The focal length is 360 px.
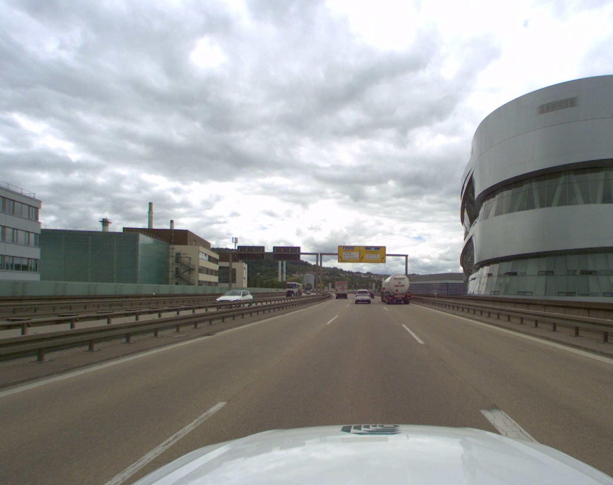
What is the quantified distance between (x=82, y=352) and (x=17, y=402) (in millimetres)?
3897

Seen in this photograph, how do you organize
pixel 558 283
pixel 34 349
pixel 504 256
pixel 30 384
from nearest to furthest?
pixel 30 384 → pixel 34 349 → pixel 558 283 → pixel 504 256

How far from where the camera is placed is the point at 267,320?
19.7 metres

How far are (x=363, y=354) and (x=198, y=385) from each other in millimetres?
3923

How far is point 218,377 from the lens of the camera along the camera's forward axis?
655 centimetres

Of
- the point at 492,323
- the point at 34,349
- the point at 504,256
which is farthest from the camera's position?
the point at 504,256

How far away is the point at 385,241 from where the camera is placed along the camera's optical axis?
58.9 meters

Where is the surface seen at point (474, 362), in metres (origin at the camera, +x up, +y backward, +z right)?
(-2.46, -6.78, 3.54)

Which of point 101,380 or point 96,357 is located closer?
point 101,380

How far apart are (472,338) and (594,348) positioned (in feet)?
10.9

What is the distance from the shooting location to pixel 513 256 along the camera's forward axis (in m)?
60.3

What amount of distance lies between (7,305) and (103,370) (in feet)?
67.1

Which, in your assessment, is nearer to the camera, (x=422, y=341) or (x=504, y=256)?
(x=422, y=341)

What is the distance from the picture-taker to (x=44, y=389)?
627 centimetres

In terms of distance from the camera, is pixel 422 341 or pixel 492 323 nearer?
pixel 422 341

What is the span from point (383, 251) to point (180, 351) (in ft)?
170

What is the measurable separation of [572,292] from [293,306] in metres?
48.4

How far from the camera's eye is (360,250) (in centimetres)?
5946

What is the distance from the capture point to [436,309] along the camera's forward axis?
2575 cm

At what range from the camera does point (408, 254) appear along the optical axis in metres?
58.5

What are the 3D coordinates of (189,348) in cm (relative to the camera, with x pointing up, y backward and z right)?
(-293, -1029, -317)

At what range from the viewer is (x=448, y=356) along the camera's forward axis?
24.6ft

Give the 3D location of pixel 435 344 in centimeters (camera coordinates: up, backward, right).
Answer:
(-282, -938, 366)
